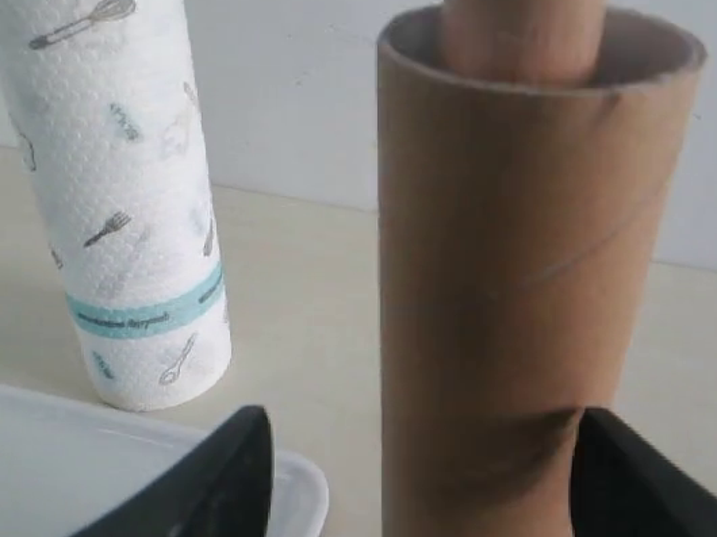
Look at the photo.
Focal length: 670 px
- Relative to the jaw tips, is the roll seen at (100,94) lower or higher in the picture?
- In the picture, the roll seen at (100,94) appears higher than the jaw tips.
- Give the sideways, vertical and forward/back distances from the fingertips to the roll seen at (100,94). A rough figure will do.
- 133 millimeters to the left, 45 millimeters up and 184 millimeters forward to reach the roll seen at (100,94).
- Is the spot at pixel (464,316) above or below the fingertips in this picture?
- In the picture, the spot at pixel (464,316) is above the fingertips.
